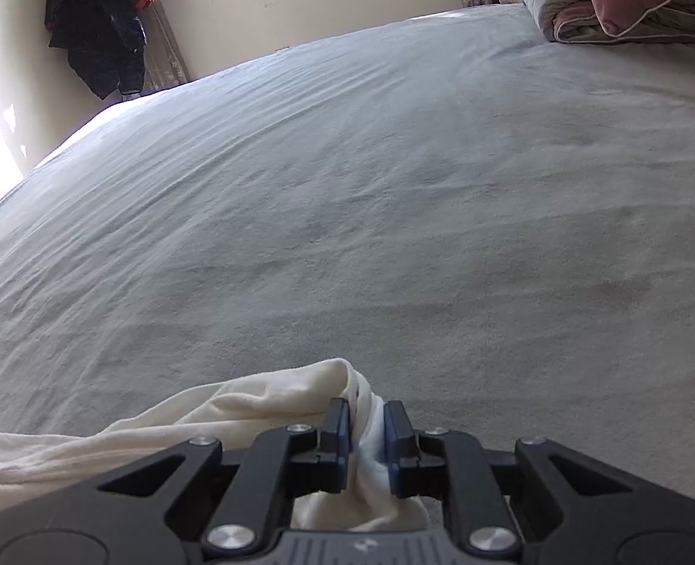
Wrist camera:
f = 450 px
Checking: how far is pixel <662, 95> from my camera right now?

Estimated at 34.5 cm.

Any idea how far pixel <281, 261> is from pixel <248, 553>?

Around 25.1 cm, point to point.

Checking: how far is pixel <248, 553> from my camera right now?

5.3 cm from the camera.

Distance from pixel <146, 60> to pixel <179, 249>?

Just about 238.7 cm.

Kindly provide the distance between pixel <662, 95> and pixel <640, 315>.

I'd say 32.8 cm.

Seen from the camera, which is farther off, pixel <281, 261> or pixel <179, 249>?

That's pixel <179, 249>.

What's the range from the camera to pixel <640, 315>?

It's roughly 17.6 cm from the lens.

